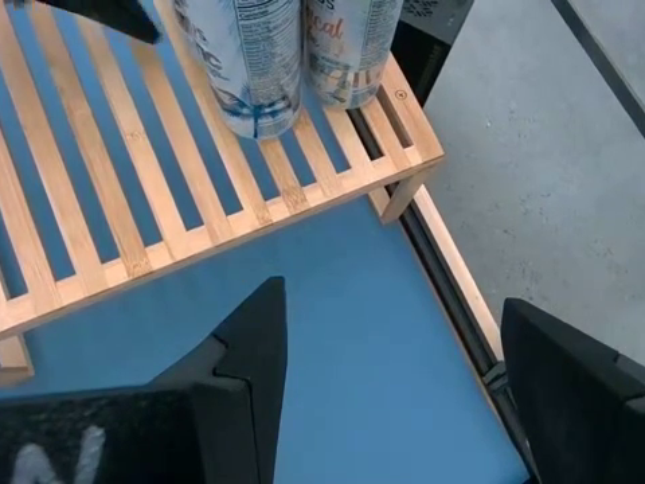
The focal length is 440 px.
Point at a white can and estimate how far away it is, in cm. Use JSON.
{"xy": [247, 28], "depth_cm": 19.8}
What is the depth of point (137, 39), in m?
0.31
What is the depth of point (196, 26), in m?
0.20
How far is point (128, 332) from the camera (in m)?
0.41
